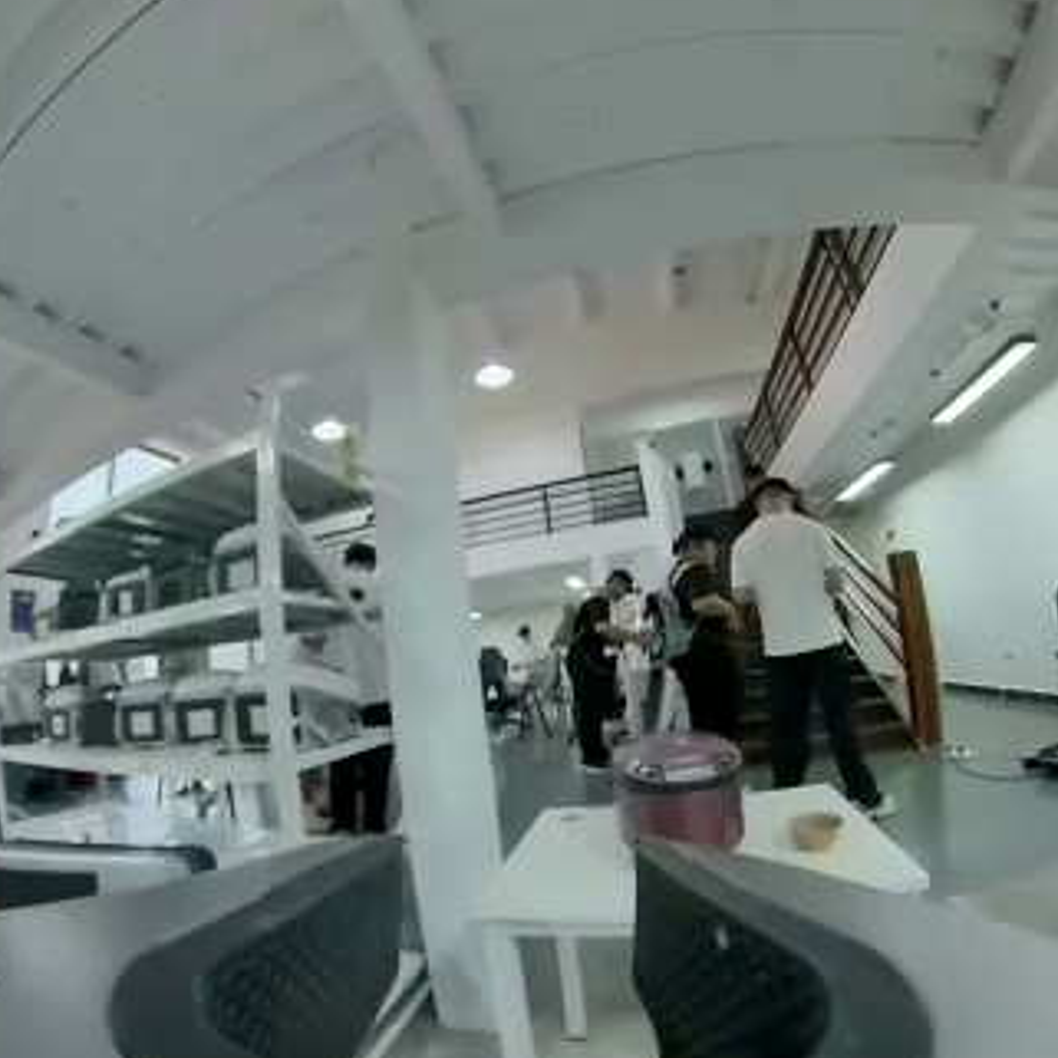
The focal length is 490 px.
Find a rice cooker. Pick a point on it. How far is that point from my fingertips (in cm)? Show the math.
Where the fingertips would meet: pixel (475, 834), depth: about 10.7 cm
Rice cooker: pixel (680, 795), depth: about 81.4 cm
Ahead = object depth - fingertip depth = 81.4 - 10.7 = 70.7 cm
Right of the fingertips: about 31.3 cm
Down from the fingertips: about 29.0 cm
Distance = sqrt(ahead^2 + right^2 + down^2) = sqrt(70.7^2 + 31.3^2 + 29.0^2) = 82.6 cm
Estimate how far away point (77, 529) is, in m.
1.441
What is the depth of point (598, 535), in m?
7.335
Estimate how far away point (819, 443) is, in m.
3.779
